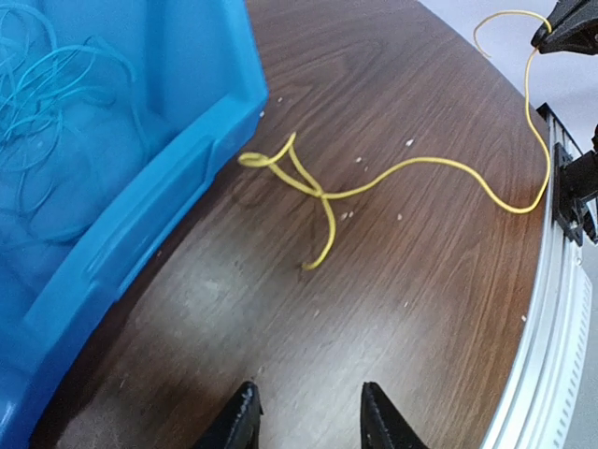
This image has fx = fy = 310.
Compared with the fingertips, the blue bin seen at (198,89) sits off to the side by 6 centimeters left.
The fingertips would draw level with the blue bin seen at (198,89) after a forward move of 9 centimeters.
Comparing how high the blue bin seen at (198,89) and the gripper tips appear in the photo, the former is higher.
